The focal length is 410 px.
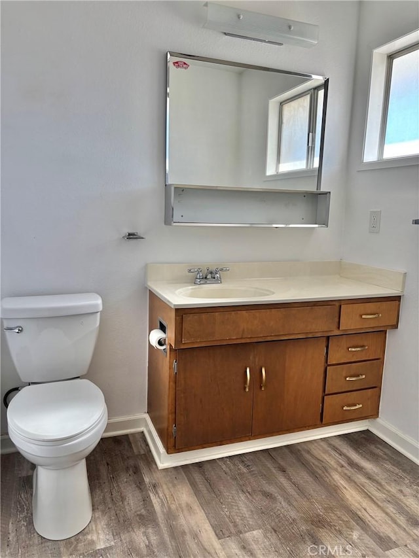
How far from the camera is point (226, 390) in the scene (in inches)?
78.9

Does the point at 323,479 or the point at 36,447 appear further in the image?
the point at 323,479

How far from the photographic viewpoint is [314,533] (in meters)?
1.61

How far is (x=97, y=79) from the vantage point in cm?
200

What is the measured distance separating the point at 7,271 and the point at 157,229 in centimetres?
76

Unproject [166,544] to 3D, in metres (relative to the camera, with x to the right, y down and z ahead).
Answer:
(-0.16, 0.99, 1.55)

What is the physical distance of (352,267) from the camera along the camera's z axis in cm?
253

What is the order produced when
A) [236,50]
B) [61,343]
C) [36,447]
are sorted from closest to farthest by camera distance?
1. [36,447]
2. [61,343]
3. [236,50]

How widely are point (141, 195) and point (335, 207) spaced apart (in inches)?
47.8

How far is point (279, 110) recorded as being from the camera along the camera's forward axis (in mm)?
2346

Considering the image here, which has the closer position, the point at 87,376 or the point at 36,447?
the point at 36,447

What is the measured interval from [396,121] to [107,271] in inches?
70.7

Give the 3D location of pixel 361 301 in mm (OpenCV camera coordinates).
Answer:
(785, 115, 2137)

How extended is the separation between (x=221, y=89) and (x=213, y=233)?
0.76 m

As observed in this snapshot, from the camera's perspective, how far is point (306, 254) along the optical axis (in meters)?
2.56

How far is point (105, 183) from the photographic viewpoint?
2.09 meters

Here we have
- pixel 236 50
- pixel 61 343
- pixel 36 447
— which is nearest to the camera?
pixel 36 447

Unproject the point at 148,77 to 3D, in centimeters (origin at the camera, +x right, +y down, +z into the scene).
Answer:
(-31, -101, 208)

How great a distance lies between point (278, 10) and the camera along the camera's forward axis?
2.25 meters

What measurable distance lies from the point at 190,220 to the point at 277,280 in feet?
2.07

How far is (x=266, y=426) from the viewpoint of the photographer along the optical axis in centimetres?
211

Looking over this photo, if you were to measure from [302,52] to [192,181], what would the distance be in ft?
3.31

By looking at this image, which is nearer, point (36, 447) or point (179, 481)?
point (36, 447)
